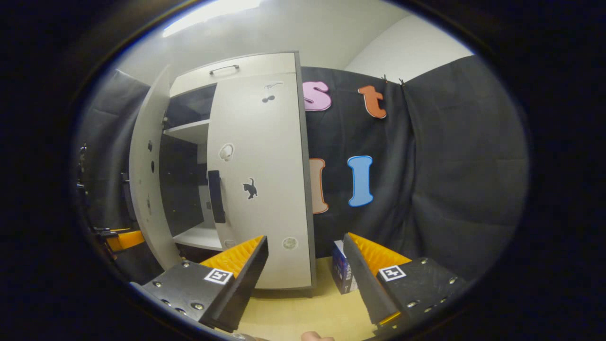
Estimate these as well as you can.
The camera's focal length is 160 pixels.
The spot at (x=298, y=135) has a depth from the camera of 0.417 m.
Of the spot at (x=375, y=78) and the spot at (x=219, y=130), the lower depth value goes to the spot at (x=219, y=130).
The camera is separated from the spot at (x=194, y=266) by 0.064 m.
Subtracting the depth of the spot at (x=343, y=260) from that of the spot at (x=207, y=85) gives -0.172 m.
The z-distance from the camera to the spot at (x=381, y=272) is 0.067 m.
